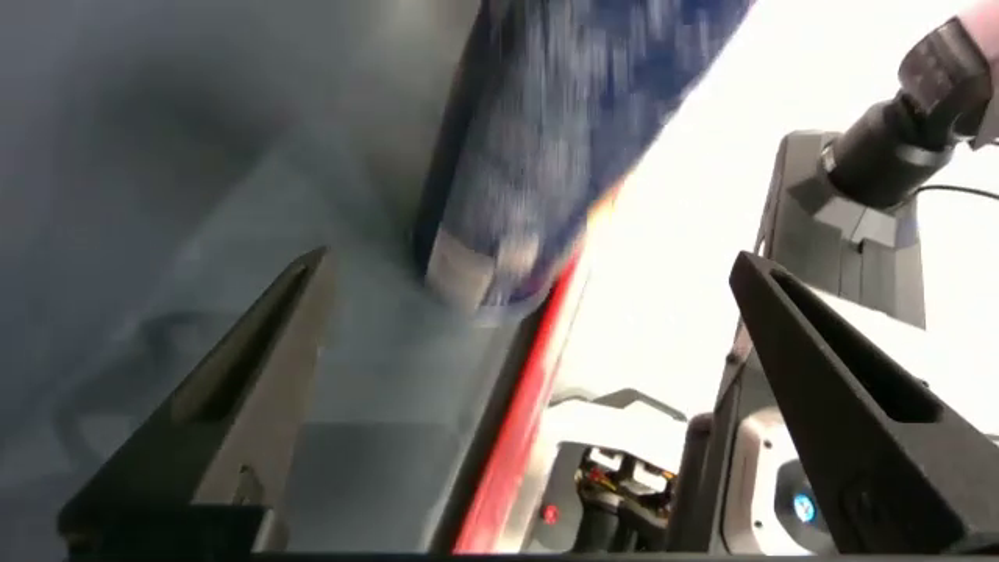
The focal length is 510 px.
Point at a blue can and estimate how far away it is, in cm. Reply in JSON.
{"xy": [581, 69], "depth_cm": 11.3}
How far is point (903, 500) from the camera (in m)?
0.073
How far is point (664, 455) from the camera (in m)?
1.007
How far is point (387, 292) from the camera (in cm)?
21.1
